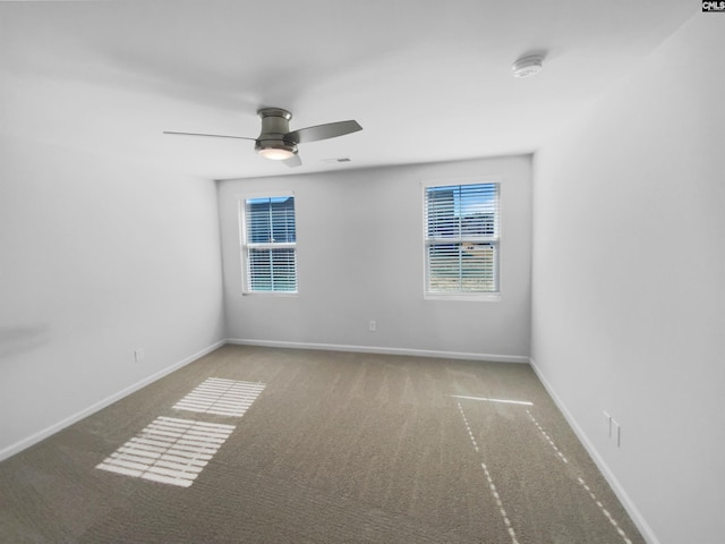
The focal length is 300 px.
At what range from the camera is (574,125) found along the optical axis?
90.0 inches

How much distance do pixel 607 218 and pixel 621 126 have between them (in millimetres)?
509

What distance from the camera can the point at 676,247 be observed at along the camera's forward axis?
4.25ft

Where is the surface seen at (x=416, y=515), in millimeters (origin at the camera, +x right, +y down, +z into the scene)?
(290, 1311, 1643)

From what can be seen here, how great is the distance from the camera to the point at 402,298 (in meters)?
3.83

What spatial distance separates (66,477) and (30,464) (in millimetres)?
392

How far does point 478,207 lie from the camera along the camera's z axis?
3592mm

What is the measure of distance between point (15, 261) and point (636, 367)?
13.4ft

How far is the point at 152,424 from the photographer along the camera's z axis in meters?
2.55

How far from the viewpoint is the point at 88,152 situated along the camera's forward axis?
272cm

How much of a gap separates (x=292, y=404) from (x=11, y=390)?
203 centimetres

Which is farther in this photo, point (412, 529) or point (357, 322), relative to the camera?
point (357, 322)

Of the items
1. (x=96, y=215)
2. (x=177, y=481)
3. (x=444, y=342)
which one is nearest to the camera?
(x=177, y=481)

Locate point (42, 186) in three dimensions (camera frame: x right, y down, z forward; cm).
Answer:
(-253, -68, 241)

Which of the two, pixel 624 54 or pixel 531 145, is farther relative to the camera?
pixel 531 145

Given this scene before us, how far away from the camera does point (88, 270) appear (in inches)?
108

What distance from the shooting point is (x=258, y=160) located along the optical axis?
324 cm

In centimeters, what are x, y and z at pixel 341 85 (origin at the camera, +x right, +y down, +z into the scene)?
(-12, -106, 173)

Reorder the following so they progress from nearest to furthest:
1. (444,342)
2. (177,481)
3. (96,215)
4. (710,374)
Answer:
(710,374)
(177,481)
(96,215)
(444,342)

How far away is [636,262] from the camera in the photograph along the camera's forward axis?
1.58 metres

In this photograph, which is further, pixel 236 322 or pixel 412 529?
pixel 236 322

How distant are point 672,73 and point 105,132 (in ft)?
11.2

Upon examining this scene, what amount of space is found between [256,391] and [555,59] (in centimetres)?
342
